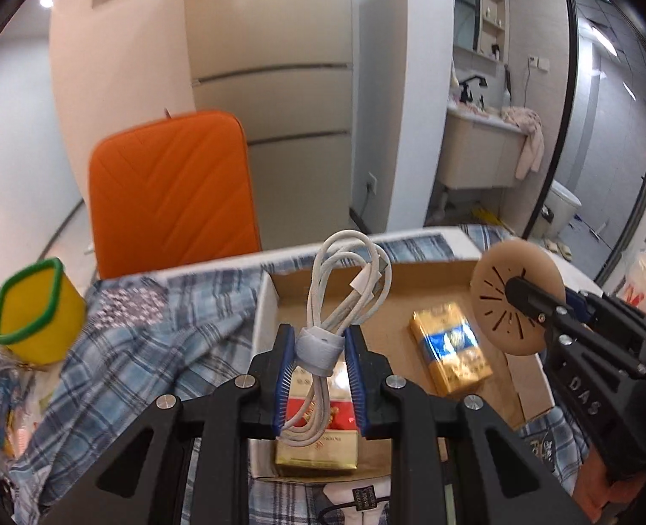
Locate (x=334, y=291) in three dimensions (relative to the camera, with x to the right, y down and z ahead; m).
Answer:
(0.012, 0.029, 0.265)

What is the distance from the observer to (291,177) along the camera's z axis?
888mm

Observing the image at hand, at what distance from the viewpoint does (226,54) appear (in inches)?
21.49

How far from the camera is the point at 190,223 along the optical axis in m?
0.36

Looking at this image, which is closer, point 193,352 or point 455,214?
point 193,352

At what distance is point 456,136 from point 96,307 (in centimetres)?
141.8

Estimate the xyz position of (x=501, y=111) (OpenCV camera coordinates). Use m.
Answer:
(1.207, -1.013, 1.234)

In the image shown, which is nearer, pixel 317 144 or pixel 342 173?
pixel 317 144

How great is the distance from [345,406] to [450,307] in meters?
0.14

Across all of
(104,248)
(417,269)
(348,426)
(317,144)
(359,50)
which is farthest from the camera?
(359,50)

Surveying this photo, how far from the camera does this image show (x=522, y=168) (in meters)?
1.21

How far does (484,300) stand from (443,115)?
110.4 centimetres

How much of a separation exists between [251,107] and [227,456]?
33.63 inches

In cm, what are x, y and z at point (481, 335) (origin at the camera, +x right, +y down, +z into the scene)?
(16.7, 7.6, 23.2)

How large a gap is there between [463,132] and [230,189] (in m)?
1.18

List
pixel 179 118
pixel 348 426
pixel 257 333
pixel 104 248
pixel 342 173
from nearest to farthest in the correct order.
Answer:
1. pixel 348 426
2. pixel 257 333
3. pixel 179 118
4. pixel 104 248
5. pixel 342 173

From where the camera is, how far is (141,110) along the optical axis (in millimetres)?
893

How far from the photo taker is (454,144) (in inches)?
42.84

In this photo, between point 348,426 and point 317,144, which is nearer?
point 348,426

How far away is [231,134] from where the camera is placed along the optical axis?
30.6 centimetres

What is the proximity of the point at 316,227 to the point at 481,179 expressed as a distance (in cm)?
100.9

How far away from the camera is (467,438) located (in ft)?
0.16

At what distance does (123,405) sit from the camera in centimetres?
15.2
